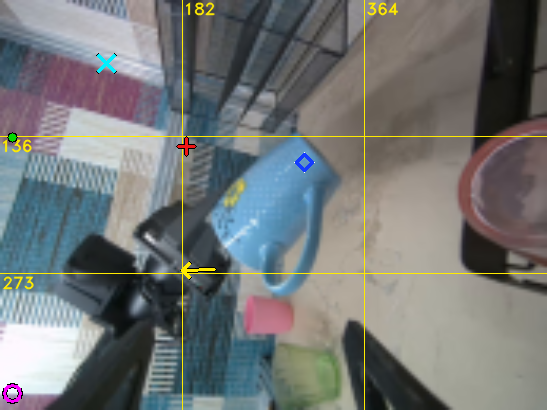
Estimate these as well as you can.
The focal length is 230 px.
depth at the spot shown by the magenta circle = 470 mm
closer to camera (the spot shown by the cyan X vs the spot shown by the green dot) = the spot shown by the green dot
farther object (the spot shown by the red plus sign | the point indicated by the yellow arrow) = the spot shown by the red plus sign
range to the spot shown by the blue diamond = 154 mm
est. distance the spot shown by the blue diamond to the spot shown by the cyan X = 787 mm
